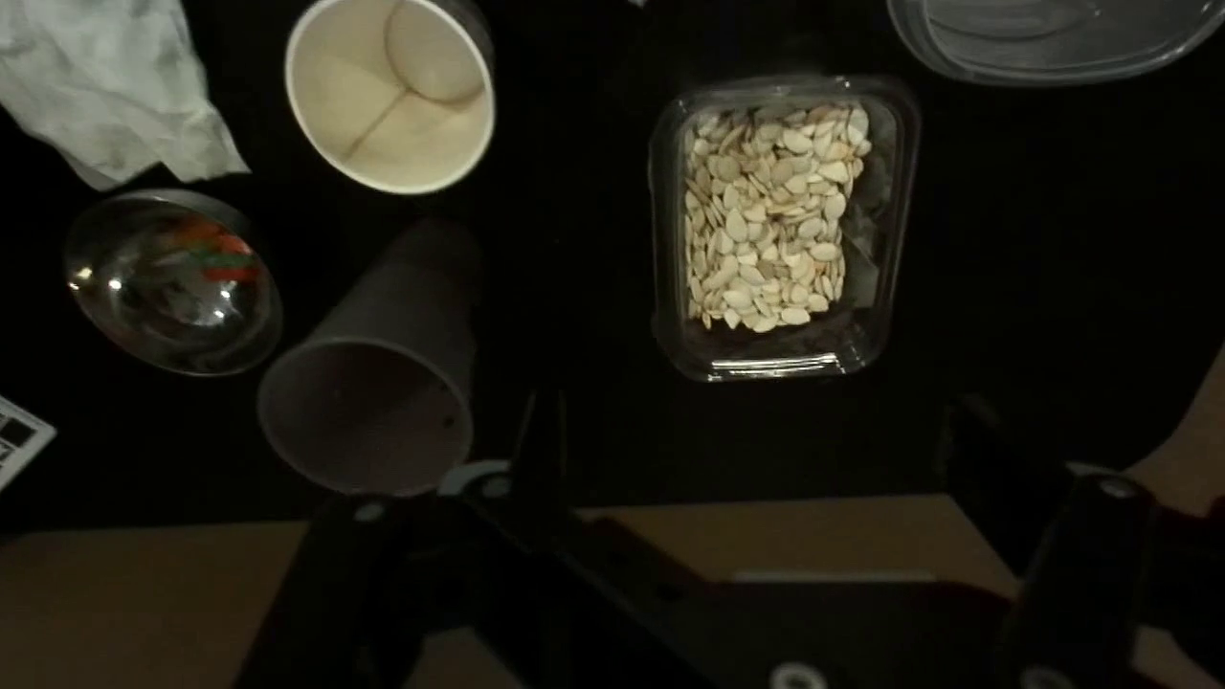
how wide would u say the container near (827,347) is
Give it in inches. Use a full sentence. In reality, the container near (827,347) is 5.5 inches wide.
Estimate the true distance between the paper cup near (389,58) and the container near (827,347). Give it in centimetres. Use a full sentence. A string stretched from the paper cup near (389,58) to the container near (827,347) would measure 31.5 centimetres.
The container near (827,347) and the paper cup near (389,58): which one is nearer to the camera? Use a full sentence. Out of the container near (827,347) and the paper cup near (389,58), closest to the camera is the paper cup.
